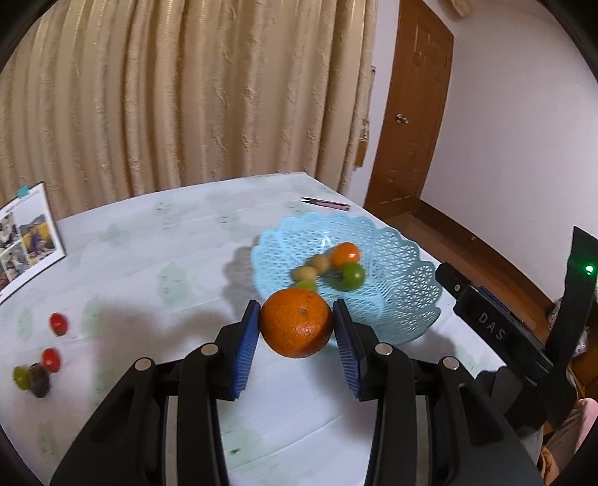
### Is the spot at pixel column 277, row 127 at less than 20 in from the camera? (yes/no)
no

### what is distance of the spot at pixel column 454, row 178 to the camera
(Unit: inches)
73.5 in

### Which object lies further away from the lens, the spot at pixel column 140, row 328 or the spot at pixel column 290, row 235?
the spot at pixel column 290, row 235

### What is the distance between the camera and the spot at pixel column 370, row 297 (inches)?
10.7 in

